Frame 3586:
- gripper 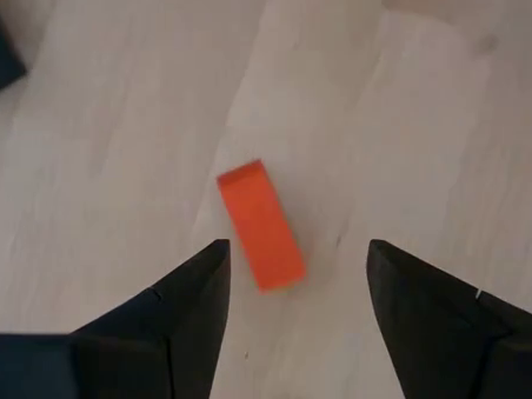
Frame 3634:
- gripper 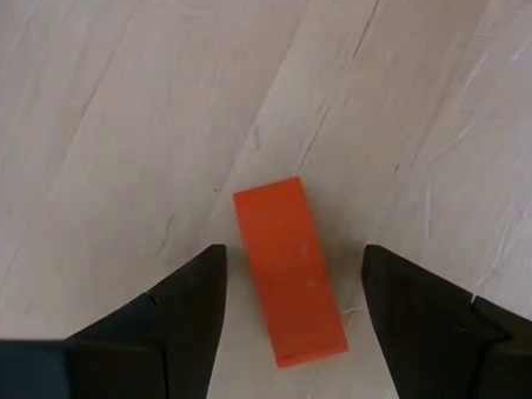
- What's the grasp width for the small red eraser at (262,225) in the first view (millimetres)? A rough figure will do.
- Approximately 21mm
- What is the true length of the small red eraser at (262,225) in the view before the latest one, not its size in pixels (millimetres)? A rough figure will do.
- Approximately 51mm
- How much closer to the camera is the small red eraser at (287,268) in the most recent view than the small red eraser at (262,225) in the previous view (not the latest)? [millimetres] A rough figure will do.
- 50mm
